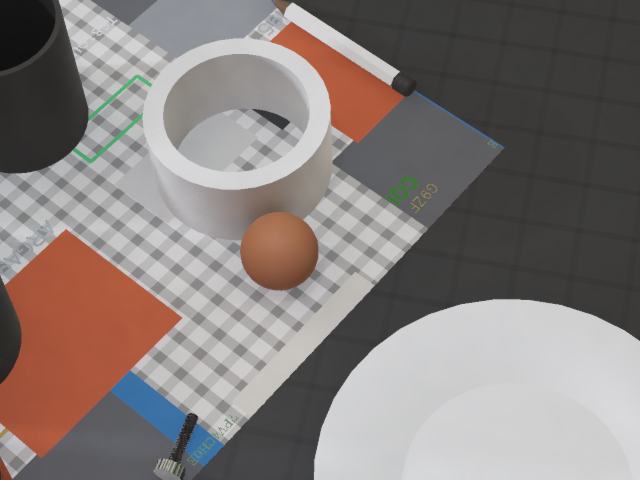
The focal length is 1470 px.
[INFO] larger camera distance the bolt at (174,460) or the pencil at (347,48): The pencil
[INFO] camera range to the ball at (279,251): 724 mm
[INFO] the ball at (279,251) distance from the pencil at (347,48): 156 mm
[INFO] the spot at (558,402) camera range: 713 mm
[INFO] the spot at (365,382) depth (from camera): 712 mm
[INFO] dist the bolt at (174,460) to the spot at (243,189): 138 mm
